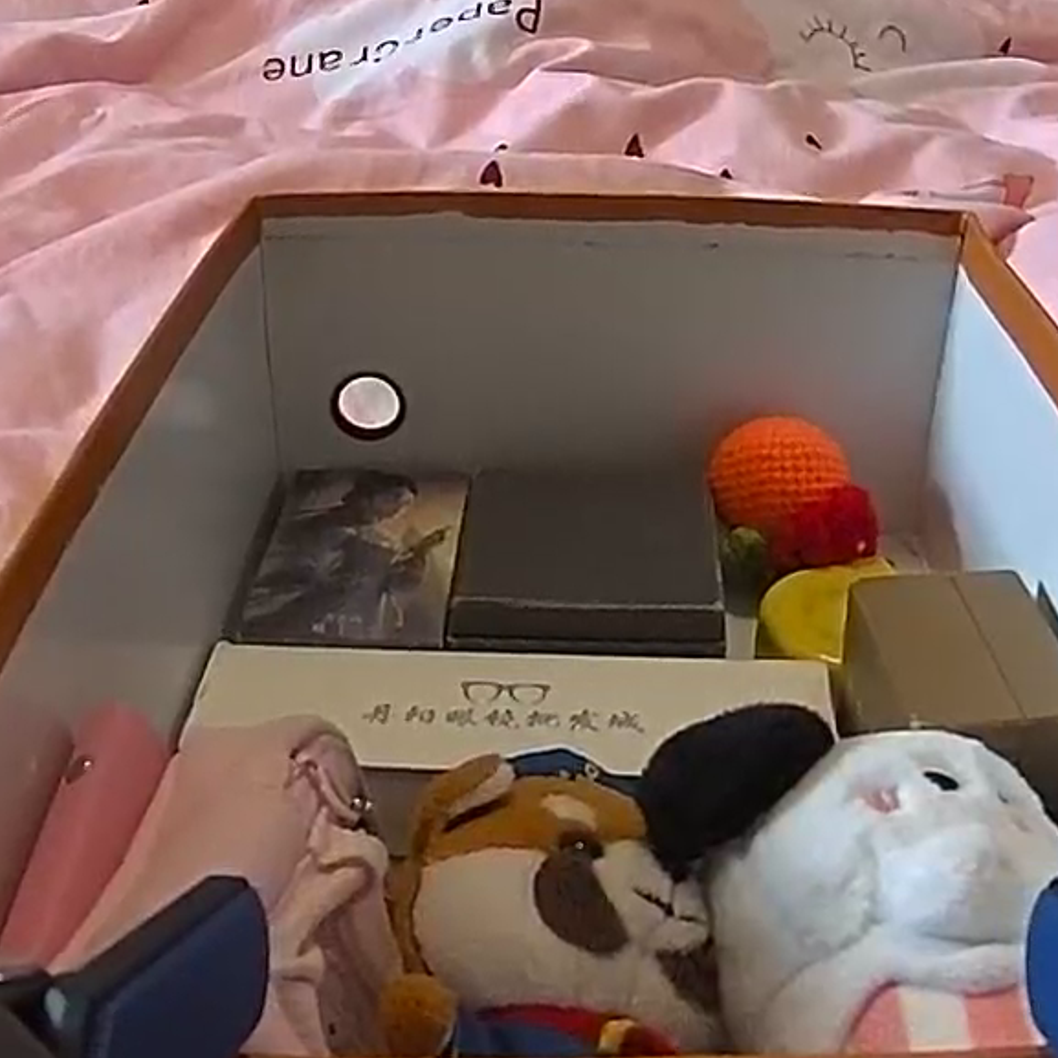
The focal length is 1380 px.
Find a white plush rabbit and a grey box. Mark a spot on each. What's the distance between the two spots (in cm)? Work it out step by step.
White plush rabbit: at (912, 864), depth: about 23.1 cm
Grey box: at (582, 560), depth: about 38.3 cm
Difference across the image: about 8.3 cm
Depth difference = 38.3 - 23.1 = 15.2 cm
Straight-line distance = sqrt(difference across the image^2 + depth difference^2) = sqrt(8.3^2 + 15.2^2) = 17.3 cm
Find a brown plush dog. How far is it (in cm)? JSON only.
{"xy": [549, 897], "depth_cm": 24.4}
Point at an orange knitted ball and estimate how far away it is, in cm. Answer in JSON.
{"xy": [772, 475], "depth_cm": 40.7}
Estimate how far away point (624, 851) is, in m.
0.258
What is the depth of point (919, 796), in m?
0.244
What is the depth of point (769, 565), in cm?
41.0
